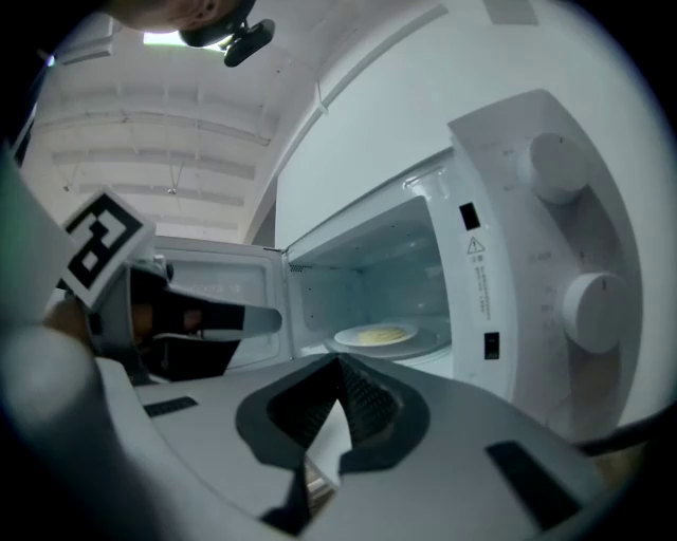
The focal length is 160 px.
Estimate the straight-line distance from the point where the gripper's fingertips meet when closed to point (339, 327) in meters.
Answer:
0.286

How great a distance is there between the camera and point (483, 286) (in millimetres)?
95

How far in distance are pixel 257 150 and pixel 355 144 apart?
125.12 inches

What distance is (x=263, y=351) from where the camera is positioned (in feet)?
0.860

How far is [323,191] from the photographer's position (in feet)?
2.994

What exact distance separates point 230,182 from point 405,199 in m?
4.581

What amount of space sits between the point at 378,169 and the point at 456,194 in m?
0.619

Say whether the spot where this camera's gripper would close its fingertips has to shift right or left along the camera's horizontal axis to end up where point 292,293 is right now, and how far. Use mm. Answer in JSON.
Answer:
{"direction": "left", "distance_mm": 92}

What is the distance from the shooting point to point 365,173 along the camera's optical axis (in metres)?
0.648

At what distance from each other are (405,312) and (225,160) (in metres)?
4.328

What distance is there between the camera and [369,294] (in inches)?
18.67

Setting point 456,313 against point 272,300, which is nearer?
point 456,313

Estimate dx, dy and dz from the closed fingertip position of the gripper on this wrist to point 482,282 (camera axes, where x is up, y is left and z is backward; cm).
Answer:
(4.8, -11.3, 1.1)

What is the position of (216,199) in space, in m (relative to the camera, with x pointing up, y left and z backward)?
(2.079, 3.369, -3.430)

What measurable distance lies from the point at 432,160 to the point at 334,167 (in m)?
0.889

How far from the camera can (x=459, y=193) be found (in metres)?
0.107

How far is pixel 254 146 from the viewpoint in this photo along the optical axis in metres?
2.417

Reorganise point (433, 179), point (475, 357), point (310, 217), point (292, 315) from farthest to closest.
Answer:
1. point (310, 217)
2. point (292, 315)
3. point (433, 179)
4. point (475, 357)

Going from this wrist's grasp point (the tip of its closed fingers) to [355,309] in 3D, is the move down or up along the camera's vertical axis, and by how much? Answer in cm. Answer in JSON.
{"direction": "down", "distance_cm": 4.1}

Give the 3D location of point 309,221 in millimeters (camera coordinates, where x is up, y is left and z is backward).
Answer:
(367, 211, -1031)

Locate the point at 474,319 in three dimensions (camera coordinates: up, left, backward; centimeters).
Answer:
(-3.4, -10.2, -9.9)

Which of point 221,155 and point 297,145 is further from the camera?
point 221,155

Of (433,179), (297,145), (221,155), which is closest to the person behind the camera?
(433,179)

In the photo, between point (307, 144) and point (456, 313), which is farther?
point (307, 144)

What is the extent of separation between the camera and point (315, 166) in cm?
101.0

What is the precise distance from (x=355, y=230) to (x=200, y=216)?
535.5cm

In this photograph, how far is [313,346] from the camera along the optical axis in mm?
313
